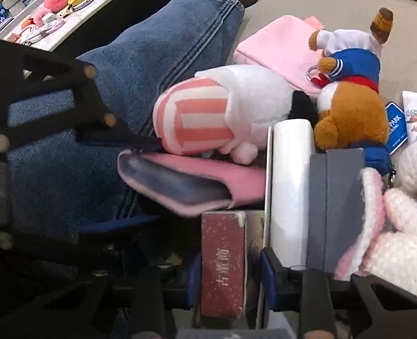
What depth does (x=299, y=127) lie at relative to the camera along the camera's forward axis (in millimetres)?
181

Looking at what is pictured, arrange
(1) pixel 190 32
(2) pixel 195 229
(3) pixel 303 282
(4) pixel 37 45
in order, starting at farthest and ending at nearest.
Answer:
1. (4) pixel 37 45
2. (1) pixel 190 32
3. (2) pixel 195 229
4. (3) pixel 303 282

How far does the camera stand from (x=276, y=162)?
180 mm

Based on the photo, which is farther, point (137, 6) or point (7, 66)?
point (137, 6)

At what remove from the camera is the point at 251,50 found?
0.855 feet

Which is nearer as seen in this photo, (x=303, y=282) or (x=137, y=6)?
(x=303, y=282)

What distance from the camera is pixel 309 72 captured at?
9.32 inches

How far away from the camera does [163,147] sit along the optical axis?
0.197 meters

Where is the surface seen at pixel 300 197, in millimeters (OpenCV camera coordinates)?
(52, 16, 161)

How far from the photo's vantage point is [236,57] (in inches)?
10.79

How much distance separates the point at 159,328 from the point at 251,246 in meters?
0.073

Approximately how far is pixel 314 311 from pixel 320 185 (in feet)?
0.325

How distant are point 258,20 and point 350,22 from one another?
12.3 centimetres

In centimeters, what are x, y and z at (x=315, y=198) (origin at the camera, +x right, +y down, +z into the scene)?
(5.8, 1.6, 15.2)

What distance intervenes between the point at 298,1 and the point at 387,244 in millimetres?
391

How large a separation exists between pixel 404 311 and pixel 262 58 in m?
0.241

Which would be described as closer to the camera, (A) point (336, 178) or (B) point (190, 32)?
(A) point (336, 178)

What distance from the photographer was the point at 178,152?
0.195 m

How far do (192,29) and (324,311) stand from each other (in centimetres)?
30.0

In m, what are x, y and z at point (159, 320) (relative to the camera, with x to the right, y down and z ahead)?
(-0.013, 0.036, 0.063)

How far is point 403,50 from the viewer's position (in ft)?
0.868

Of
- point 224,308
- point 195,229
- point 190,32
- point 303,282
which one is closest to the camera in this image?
point 303,282

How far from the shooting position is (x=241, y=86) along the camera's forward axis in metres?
0.192
